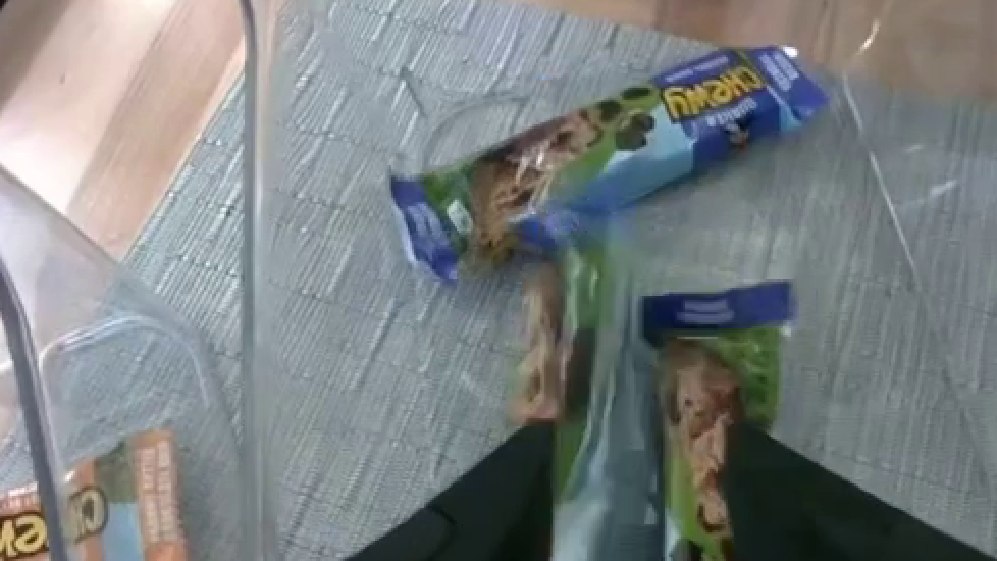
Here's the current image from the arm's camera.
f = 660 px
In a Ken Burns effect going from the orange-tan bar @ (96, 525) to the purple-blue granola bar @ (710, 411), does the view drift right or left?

right

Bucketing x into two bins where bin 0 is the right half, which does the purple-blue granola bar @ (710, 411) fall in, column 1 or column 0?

column 0

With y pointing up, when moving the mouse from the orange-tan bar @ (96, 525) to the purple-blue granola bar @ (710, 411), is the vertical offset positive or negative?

positive

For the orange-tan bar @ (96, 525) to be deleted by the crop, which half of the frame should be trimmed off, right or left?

left

